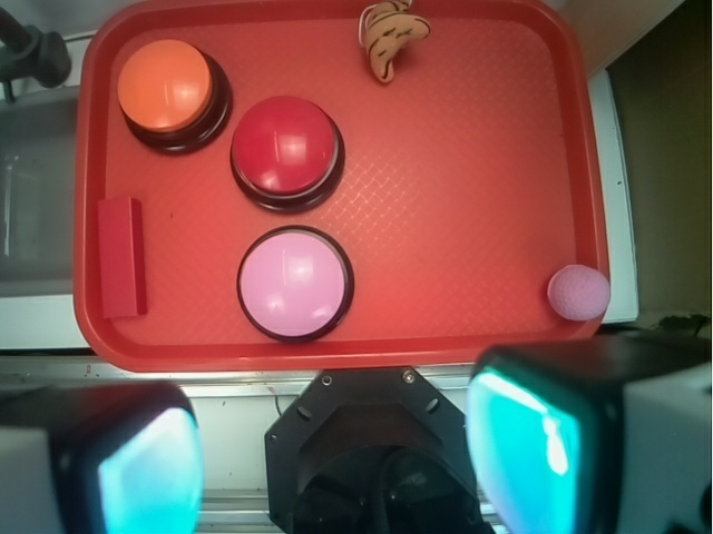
- From where this photo was taken, how far away is the surface at (175, 196)? Answer in m.
- 0.284 m.
- how far apart the surface at (564, 81) and the surface at (423, 135)
Answer in m.
- 0.132 m.
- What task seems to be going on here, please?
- Possibly pressing buttons or handling small objects
- Estimate the real-world distance between the surface at (175, 196) and the surface at (419, 348). Answer in m.
- 0.220 m.
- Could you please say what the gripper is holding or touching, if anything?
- The gripper does not appear to be holding or touching anything.
- Q: distance between the red button located at (284, 141) and the tray located at (468, 199)? Answer in m.
- 0.147 m.
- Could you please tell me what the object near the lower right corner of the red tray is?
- A small pink textured ball
